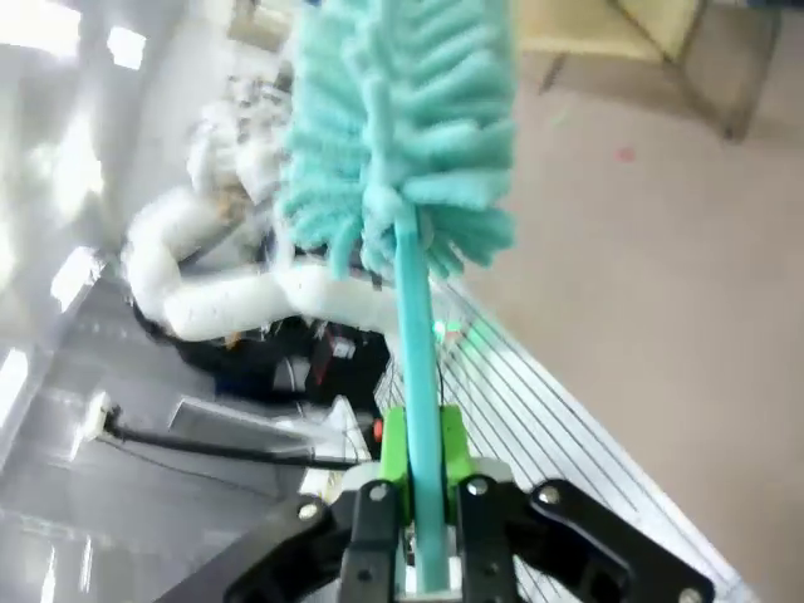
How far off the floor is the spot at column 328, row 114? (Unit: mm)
438 millimeters.
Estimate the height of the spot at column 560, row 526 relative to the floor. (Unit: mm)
381 millimeters.
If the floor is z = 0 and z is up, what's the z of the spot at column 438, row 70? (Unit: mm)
411 millimeters.
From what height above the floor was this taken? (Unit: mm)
467 millimeters.
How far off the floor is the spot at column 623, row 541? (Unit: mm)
375 millimeters.
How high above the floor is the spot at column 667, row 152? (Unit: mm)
0 millimeters.
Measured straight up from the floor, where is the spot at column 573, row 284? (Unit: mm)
0 millimeters.
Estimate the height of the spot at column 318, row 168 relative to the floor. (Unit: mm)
434 millimeters.
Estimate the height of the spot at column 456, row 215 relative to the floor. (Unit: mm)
388 millimeters.
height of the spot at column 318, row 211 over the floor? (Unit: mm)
429 millimeters.
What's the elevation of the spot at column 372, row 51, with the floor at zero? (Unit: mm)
434 millimeters.
